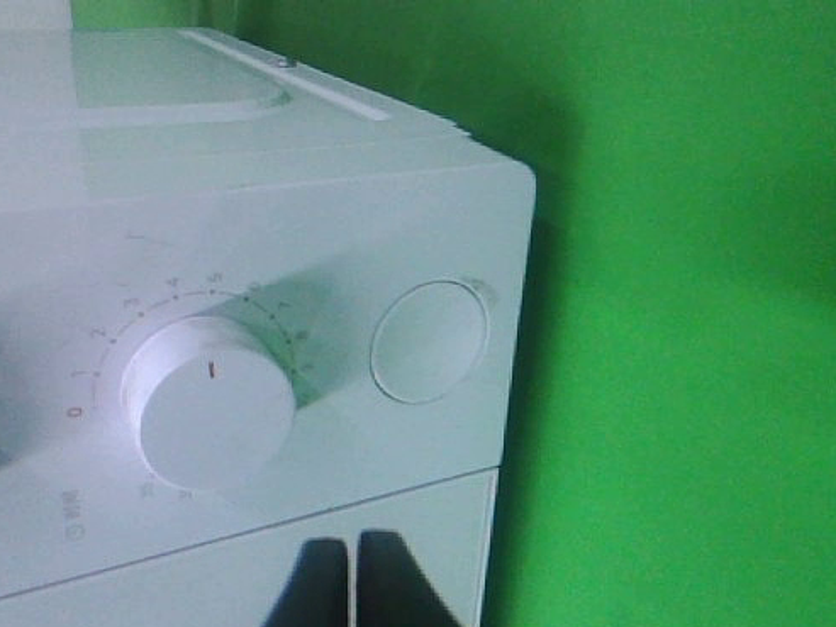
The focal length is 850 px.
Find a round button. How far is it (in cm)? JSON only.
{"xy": [428, 341], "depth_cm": 21.4}
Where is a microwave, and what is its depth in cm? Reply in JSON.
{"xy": [131, 151], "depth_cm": 20.7}
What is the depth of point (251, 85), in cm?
28.6
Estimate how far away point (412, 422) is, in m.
0.23
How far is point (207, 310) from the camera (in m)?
0.19
